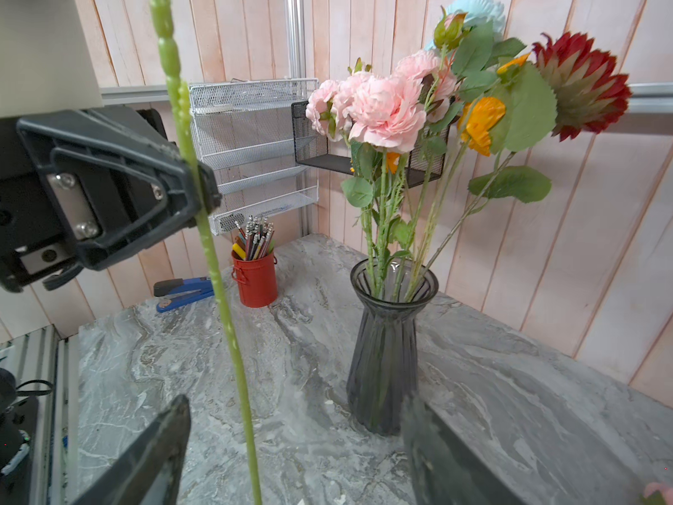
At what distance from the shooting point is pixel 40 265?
11.2 centimetres

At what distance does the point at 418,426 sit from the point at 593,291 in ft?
1.813

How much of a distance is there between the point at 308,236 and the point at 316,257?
13.8 cm

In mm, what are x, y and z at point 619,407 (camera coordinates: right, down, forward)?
(396, 206, 466)

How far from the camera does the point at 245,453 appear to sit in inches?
14.80

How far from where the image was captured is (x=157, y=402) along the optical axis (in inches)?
16.93

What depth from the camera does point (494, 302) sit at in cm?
61.4

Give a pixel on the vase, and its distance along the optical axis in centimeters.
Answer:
(387,350), 35.7 centimeters

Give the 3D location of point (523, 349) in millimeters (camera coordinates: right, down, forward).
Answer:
(324, 160, 552)

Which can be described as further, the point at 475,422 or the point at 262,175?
the point at 262,175

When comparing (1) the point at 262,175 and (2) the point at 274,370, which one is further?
(1) the point at 262,175

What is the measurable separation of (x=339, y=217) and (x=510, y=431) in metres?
0.605

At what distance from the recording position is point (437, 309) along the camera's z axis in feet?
2.098

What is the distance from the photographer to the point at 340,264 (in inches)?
31.25

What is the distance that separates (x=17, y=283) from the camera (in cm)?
10.7

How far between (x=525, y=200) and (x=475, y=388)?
298 millimetres

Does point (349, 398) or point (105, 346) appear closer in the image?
point (349, 398)

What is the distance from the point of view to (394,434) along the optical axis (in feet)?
1.341
